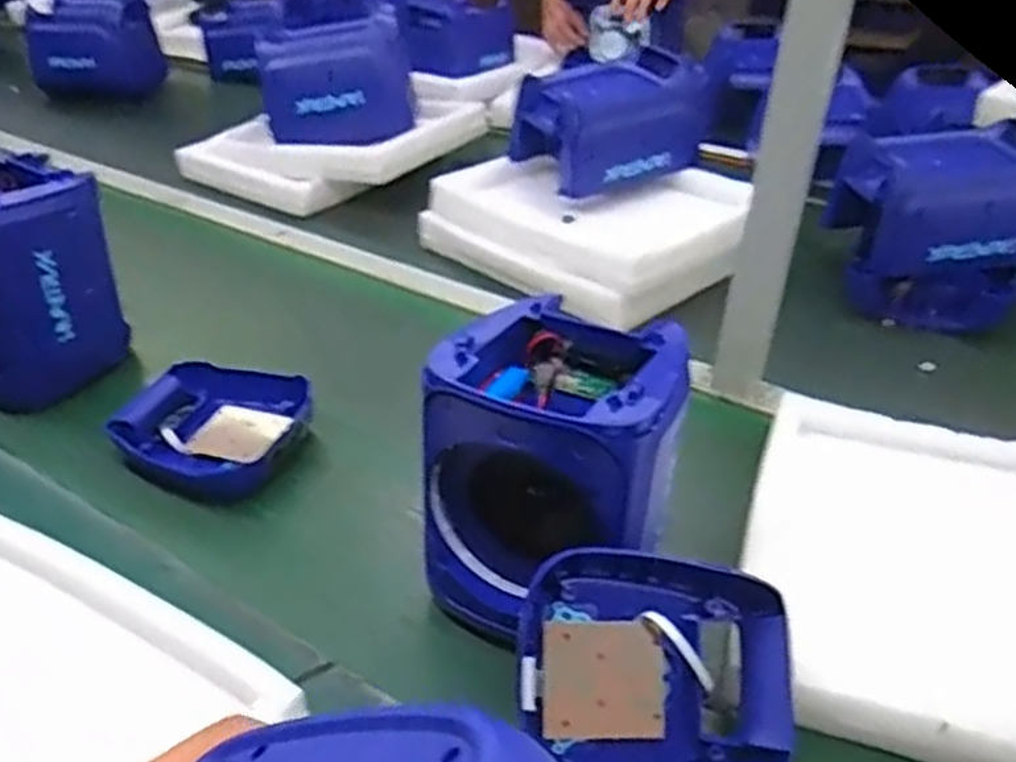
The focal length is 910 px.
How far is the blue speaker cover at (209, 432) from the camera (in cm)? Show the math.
Edge pixels: (105, 430), (309, 430)
True span ≈ 20.1 cm
Apparent span = 309 - 105 = 204 px
Distance from the camera = focal length * true span / apparent span = 910 * 20.1 / 204 = 89.7 cm
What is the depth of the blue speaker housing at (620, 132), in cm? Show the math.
Edge pixels: (508, 149), (710, 99)
True span ≈ 28.1 cm
Apparent span = sqrt((710 - 508)^2 + (149 - 99)^2) = 208 px
Distance from the camera = focal length * true span / apparent span = 910 * 28.1 / 208 = 122.9 cm
